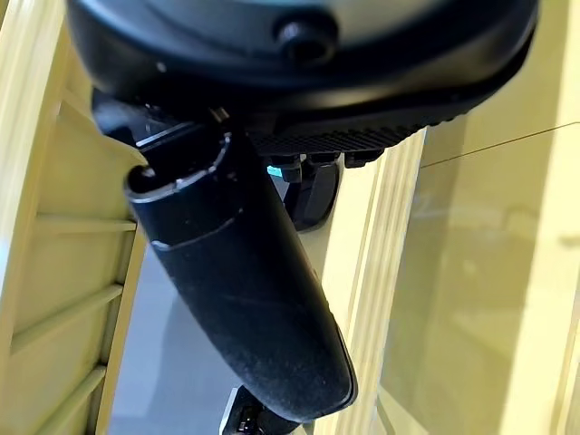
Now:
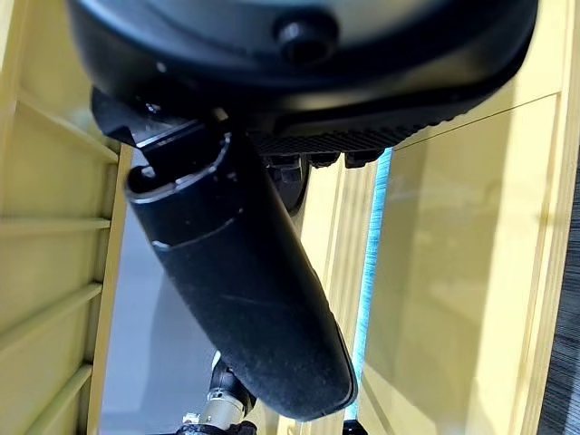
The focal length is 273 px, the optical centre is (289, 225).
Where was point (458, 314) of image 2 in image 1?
[488, 344]
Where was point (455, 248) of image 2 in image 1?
[486, 272]
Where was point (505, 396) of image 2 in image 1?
out of view
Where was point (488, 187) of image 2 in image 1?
[525, 209]
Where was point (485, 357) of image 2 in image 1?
[517, 393]
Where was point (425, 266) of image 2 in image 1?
[452, 290]
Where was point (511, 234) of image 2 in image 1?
[550, 261]
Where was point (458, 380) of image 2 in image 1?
[485, 415]
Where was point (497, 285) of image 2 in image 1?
[534, 314]
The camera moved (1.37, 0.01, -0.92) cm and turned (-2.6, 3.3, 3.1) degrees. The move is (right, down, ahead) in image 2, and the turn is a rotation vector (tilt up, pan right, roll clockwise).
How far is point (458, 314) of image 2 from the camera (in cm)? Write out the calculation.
Match in image 1: (488, 344)
Lens distortion: small
Corrected for the turn = (488, 344) rotated by (2.6, -3.3, -3.1) degrees = (467, 315)
Disparity in x = 467 - 458 = 9 px, too small to triangulate
Depth ~ 55.3 cm
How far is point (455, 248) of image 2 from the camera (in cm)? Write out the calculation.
Match in image 1: (486, 272)
Lens distortion: small
Corrected for the turn = (486, 272) rotated by (2.6, -3.3, -3.1) degrees = (464, 248)
Disparity in x = 464 - 455 = 9 px, too small to triangulate
Depth ~ 57.8 cm
